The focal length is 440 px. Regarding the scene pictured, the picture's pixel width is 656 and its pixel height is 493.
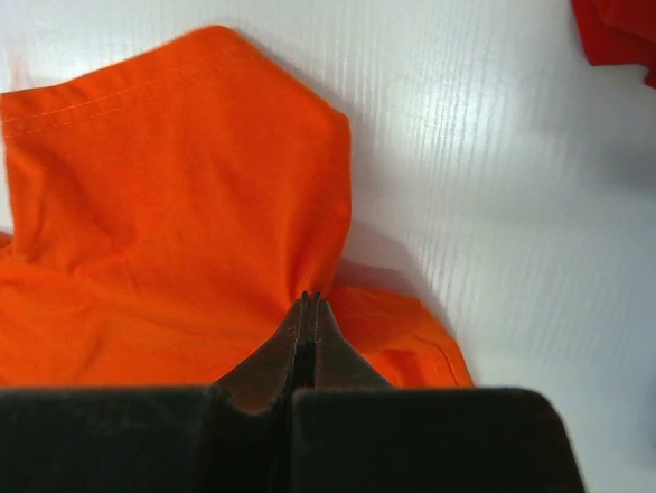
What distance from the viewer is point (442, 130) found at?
0.193 m

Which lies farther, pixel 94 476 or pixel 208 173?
pixel 208 173

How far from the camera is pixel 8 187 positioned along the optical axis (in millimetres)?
204

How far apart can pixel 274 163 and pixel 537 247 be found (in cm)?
12.8

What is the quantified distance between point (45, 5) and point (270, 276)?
153 millimetres

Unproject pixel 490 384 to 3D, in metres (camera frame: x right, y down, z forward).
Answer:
(0.087, 0.074, 0.233)

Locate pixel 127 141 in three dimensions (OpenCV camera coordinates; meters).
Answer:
(-0.091, -0.047, 0.198)

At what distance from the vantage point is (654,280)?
206mm

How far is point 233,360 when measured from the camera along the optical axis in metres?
0.231

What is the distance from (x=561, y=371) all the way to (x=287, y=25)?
21.5 centimetres

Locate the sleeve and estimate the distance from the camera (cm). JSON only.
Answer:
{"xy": [170, 147], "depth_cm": 19.6}

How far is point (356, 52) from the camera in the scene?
0.185 meters

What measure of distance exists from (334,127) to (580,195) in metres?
0.115

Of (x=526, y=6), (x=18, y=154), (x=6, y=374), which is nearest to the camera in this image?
(x=526, y=6)

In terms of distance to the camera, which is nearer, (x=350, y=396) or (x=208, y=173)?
(x=350, y=396)

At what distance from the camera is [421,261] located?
0.213m

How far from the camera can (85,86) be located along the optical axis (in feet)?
0.641

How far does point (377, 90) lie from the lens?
19.0 cm
